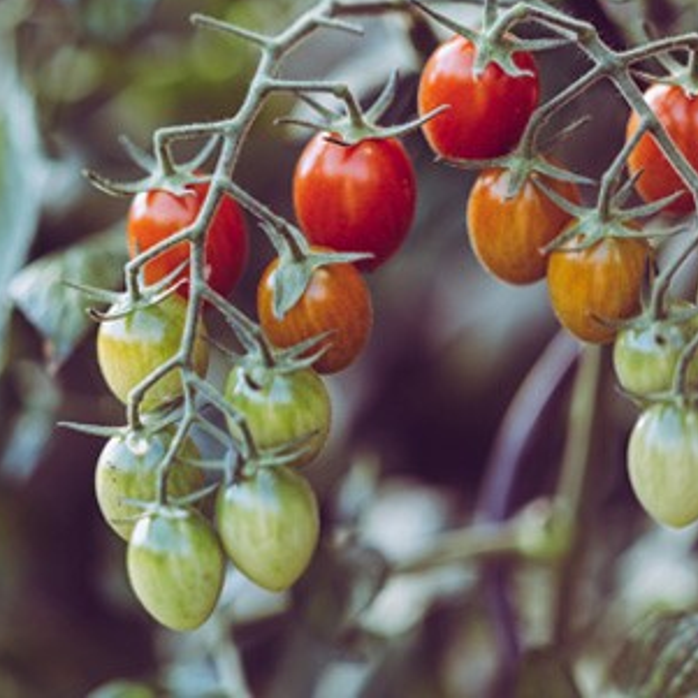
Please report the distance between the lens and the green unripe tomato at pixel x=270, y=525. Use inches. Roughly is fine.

The depth of the green unripe tomato at pixel x=270, y=525 is 21 inches.

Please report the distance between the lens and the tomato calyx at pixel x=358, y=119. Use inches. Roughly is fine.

The depth of the tomato calyx at pixel x=358, y=119 is 22 inches.

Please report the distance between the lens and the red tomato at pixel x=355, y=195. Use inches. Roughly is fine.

The depth of the red tomato at pixel x=355, y=195 is 22 inches.

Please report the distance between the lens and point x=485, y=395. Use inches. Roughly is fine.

The depth of point x=485, y=395 is 36 inches.

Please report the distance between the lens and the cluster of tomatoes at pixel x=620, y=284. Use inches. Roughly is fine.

The depth of the cluster of tomatoes at pixel x=620, y=284 is 21 inches.

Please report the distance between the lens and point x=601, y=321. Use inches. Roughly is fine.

The depth of point x=601, y=321 is 21 inches.

